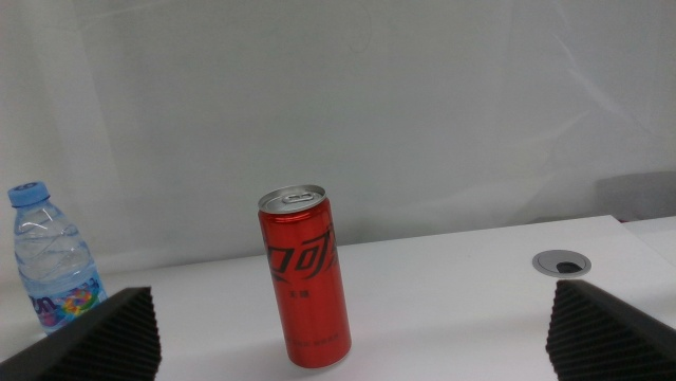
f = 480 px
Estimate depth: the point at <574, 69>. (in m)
0.58
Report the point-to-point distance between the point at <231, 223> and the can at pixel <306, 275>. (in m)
0.28
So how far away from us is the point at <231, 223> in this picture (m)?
0.62
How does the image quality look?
The photo is a little soft and grainy, but the main objects are easy to make out.
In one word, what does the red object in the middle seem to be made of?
Metal
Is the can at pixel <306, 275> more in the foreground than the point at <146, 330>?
No.
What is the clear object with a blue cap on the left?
A water bottle
